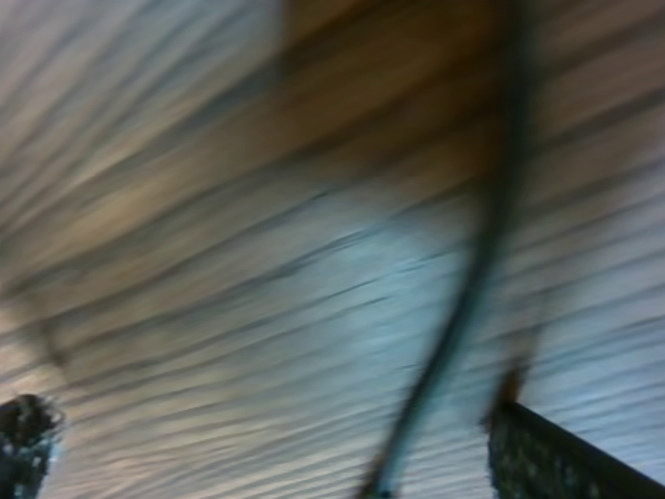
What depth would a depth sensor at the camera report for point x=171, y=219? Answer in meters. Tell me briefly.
About 0.074m from the camera.
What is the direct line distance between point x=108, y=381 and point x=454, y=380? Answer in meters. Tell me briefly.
Around 0.073m, point to point.
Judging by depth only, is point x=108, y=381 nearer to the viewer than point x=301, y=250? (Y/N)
N
